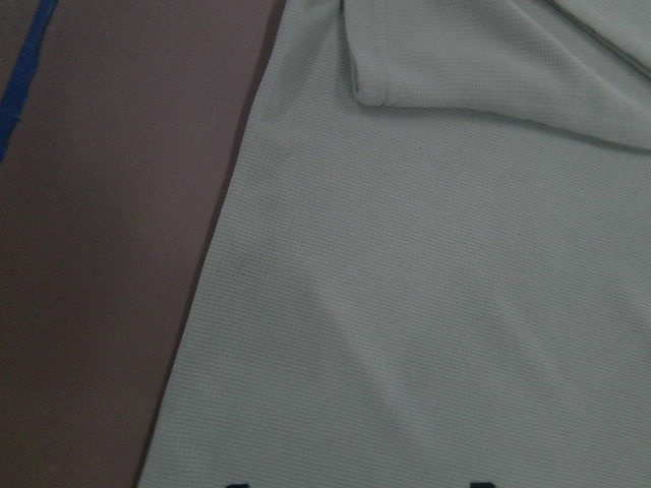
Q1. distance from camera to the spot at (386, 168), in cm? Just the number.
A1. 24.4

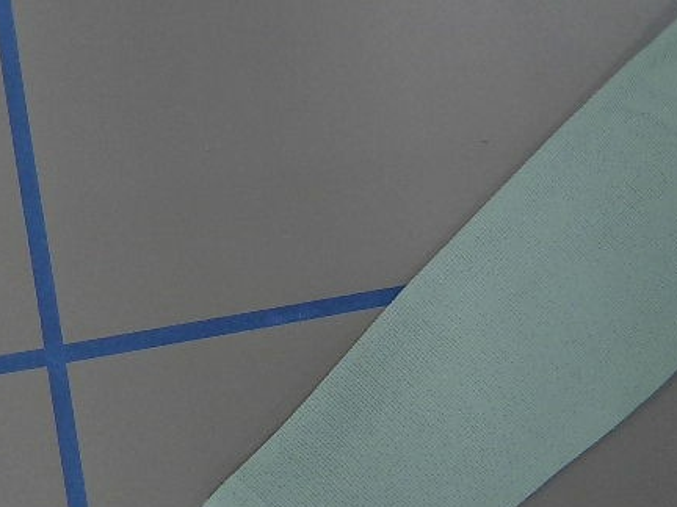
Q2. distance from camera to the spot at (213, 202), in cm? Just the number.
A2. 40.8

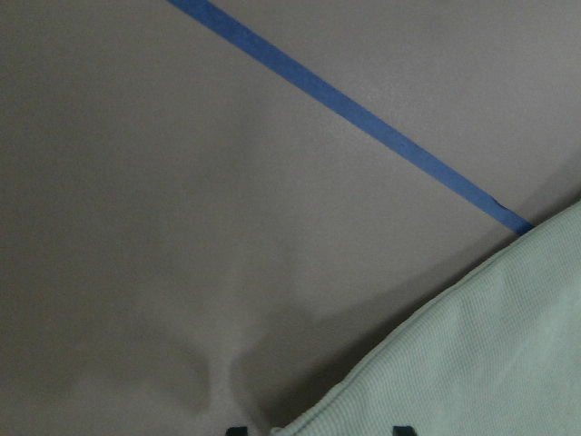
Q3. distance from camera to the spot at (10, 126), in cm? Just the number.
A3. 14.4

